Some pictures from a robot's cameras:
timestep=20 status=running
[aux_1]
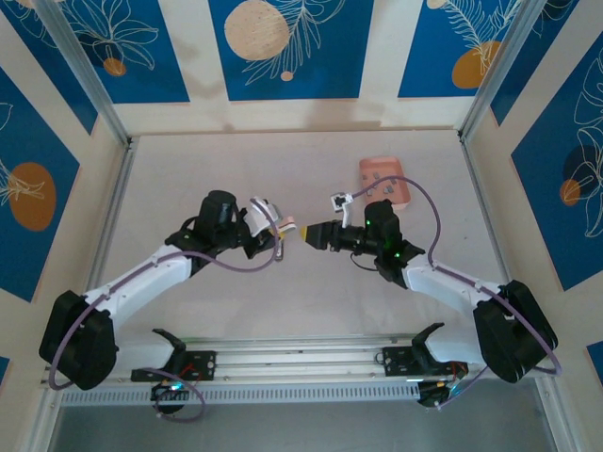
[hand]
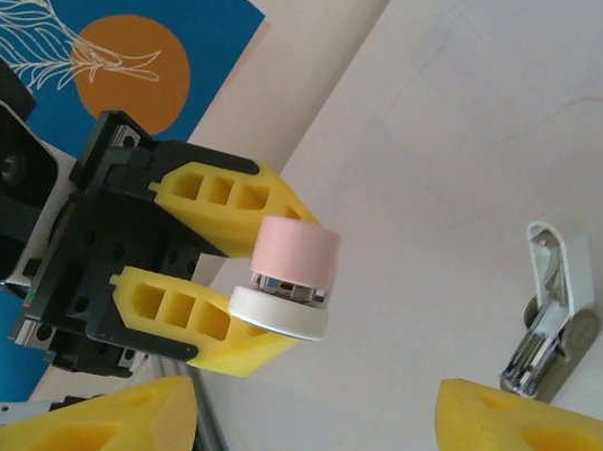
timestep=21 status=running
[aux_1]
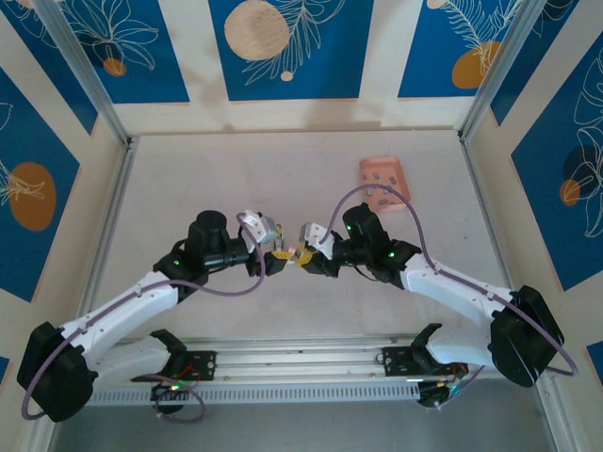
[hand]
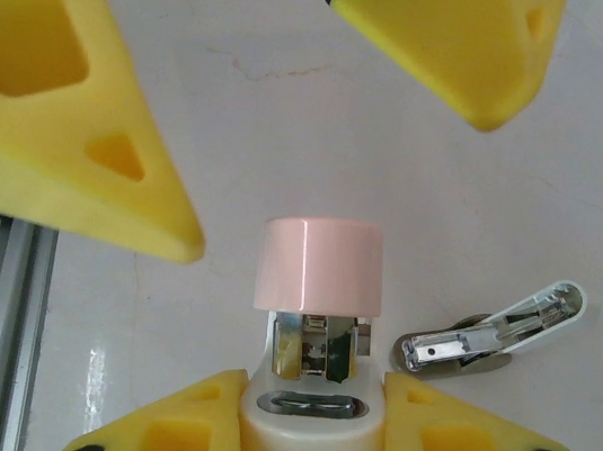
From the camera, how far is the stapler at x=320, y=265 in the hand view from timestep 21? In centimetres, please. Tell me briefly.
Roughly 7.4 cm.
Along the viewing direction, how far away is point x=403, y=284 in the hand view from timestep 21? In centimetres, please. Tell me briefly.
About 29.3 cm.
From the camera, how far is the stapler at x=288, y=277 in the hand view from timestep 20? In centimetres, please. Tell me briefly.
I'd say 10.7 cm.
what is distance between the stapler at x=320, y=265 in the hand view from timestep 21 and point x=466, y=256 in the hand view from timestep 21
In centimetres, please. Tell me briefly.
~25.9 cm
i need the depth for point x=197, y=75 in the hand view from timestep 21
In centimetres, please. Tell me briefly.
I'd say 42.0 cm.
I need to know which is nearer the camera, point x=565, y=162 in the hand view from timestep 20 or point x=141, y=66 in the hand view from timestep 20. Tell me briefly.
Point x=565, y=162 in the hand view from timestep 20, I think.
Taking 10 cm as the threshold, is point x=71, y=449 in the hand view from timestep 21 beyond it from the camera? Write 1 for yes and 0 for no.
0
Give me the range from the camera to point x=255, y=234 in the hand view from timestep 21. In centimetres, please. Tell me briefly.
Point x=255, y=234 in the hand view from timestep 21 sits about 31.4 cm away.
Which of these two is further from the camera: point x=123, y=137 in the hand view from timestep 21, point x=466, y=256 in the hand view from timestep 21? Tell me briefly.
I'd go with point x=466, y=256 in the hand view from timestep 21.
